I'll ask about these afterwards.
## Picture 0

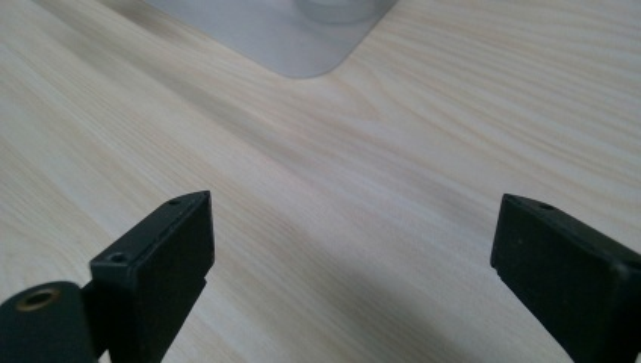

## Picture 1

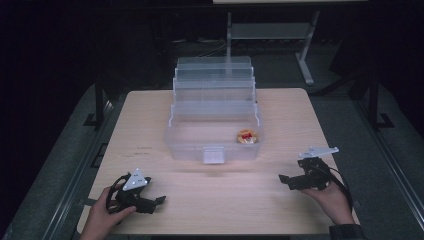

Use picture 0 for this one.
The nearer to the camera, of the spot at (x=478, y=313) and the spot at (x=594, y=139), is the spot at (x=478, y=313).
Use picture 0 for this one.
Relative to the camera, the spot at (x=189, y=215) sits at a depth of 8.0 cm.
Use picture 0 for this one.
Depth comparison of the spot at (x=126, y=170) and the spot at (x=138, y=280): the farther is the spot at (x=126, y=170).
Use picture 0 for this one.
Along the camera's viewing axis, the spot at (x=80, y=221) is 16.7 cm out.
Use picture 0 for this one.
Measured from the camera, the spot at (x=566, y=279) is 7.0 cm away.
